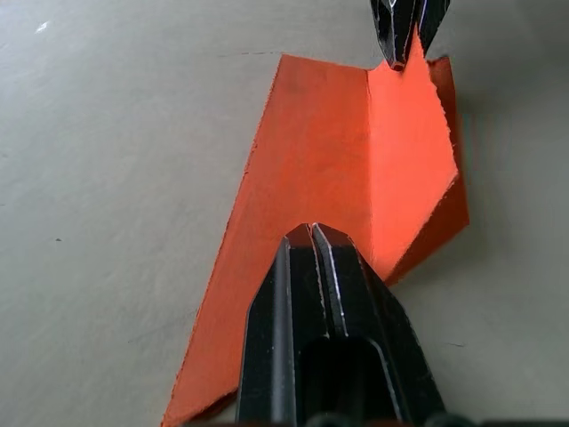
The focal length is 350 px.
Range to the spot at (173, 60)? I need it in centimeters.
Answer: 15.2 cm
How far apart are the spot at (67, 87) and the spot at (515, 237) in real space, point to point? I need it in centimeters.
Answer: 17.2 cm
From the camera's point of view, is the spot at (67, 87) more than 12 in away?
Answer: nope
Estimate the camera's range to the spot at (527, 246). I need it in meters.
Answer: 0.095 m
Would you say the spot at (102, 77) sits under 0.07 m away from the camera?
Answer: nope
